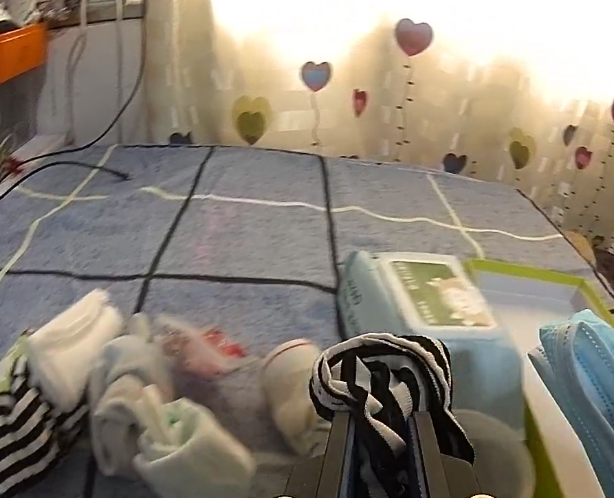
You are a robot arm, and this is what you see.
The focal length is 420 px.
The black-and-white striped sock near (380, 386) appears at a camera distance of 12 cm.
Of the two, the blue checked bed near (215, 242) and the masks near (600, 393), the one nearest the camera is the masks.
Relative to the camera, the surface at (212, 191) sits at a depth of 49 cm.
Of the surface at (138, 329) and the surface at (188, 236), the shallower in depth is the surface at (138, 329).
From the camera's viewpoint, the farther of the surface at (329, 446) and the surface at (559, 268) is the surface at (559, 268).
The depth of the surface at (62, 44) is 59 cm.
